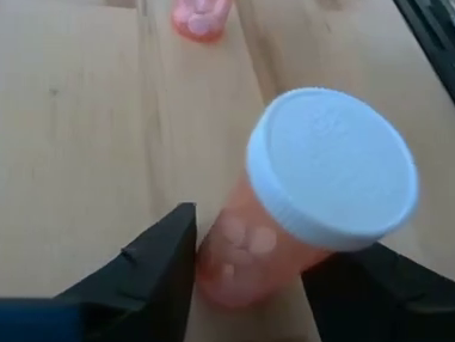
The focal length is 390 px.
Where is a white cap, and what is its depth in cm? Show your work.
Location: (330, 160)
Endpoints: (262, 116), (398, 225)
Size in the image = √((398 − 262)² + (225 − 116)²) = 174 px
Real size ≈ 2.5 cm
Distance from the camera = focal length × real size ÷ size in the image = 390 × 2.5 ÷ 174 = 5.6 cm
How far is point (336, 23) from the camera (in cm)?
18.5
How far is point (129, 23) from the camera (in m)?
0.152
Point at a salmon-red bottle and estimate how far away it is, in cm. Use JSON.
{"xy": [325, 194], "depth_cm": 5.6}
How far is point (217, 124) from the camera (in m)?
0.135
